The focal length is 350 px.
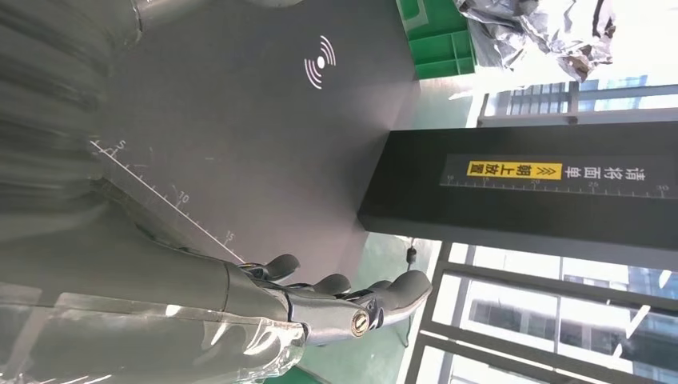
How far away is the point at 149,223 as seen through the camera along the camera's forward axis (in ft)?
0.583

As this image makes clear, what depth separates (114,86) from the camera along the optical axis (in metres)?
0.158
